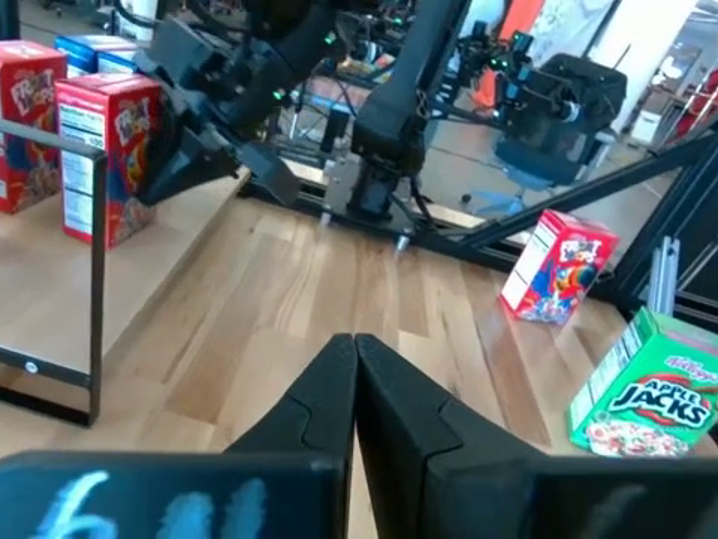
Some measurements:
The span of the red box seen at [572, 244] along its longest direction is 12.4 cm.
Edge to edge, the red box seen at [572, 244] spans 8.2 cm.
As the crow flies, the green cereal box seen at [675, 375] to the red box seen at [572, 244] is 19.1 cm.
